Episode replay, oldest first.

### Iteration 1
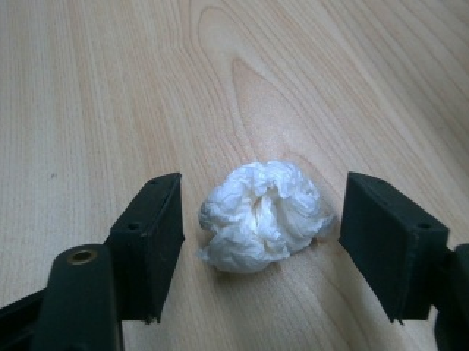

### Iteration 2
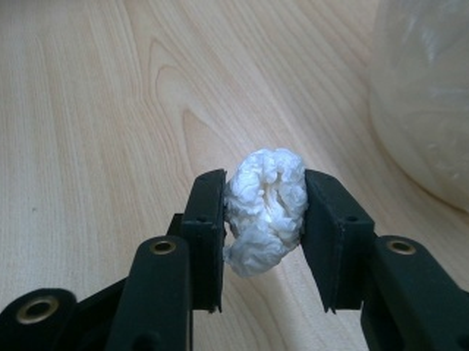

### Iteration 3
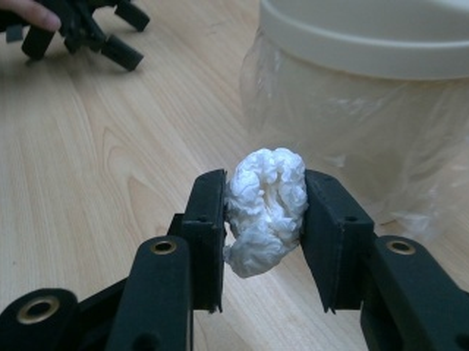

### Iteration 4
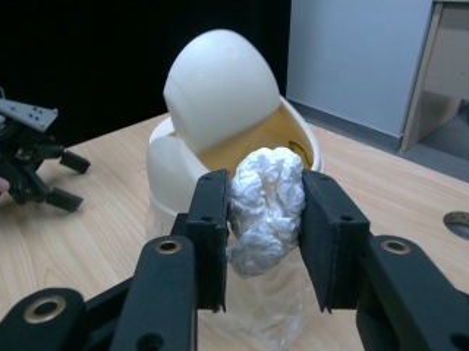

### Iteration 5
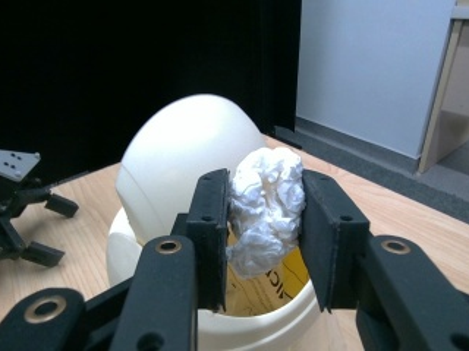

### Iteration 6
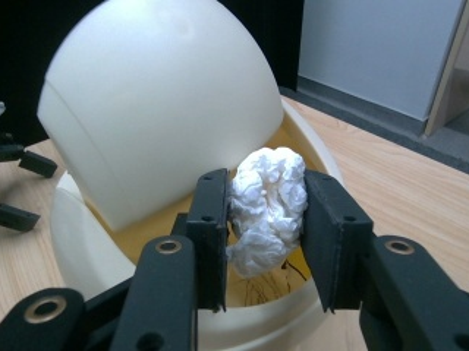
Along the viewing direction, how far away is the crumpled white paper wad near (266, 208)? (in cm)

about 9.3 cm

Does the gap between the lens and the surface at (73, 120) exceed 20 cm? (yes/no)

no

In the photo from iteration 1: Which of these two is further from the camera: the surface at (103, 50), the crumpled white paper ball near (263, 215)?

the surface at (103, 50)

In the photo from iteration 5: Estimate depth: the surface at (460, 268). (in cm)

about 33.3 cm

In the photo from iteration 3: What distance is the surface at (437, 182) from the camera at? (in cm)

about 18.3 cm

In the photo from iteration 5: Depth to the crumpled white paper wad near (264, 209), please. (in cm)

about 9.4 cm

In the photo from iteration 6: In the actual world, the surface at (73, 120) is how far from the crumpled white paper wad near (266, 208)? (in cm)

about 6.0 cm

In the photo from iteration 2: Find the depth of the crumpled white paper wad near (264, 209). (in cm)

about 9.3 cm

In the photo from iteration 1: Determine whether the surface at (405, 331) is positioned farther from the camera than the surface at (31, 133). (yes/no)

no

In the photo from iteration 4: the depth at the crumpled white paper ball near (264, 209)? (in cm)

about 9.4 cm

